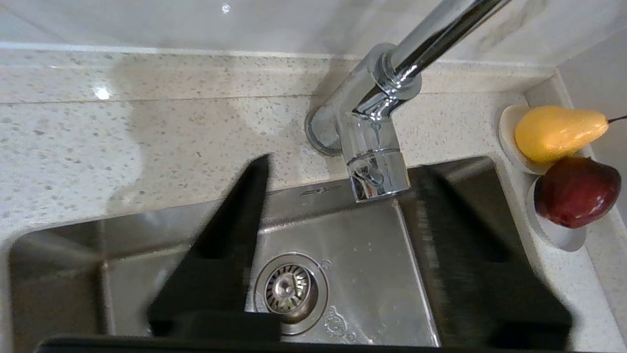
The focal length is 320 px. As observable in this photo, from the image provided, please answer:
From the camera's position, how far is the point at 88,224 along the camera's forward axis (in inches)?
9.10

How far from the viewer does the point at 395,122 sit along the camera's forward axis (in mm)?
387

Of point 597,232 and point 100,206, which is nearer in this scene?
point 100,206

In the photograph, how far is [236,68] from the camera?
0.273 metres

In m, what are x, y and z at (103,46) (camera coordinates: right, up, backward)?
(-0.156, 0.098, -0.230)

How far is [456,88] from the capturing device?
0.433 m

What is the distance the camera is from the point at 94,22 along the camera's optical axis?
0.689 feet

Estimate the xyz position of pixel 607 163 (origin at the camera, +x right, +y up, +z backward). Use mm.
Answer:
(404, 23, -435)

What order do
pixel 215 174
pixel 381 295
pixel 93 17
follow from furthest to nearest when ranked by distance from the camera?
pixel 381 295, pixel 215 174, pixel 93 17

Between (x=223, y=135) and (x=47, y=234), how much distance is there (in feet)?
0.486

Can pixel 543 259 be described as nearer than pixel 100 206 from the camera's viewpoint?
No

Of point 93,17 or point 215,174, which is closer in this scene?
point 93,17

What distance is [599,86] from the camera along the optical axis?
1.419 ft

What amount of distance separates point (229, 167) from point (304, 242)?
277 millimetres

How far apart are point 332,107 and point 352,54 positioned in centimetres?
7.1

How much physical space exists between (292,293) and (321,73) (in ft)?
1.097

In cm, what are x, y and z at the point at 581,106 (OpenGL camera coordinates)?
(38.3, 10.5, -45.3)

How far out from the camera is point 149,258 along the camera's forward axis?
398 mm

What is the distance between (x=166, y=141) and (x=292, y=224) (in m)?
0.301

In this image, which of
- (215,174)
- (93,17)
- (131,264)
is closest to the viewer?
(93,17)

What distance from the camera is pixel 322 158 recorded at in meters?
0.323

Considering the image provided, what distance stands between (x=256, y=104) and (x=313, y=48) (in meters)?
0.075

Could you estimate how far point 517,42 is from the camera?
0.377 meters
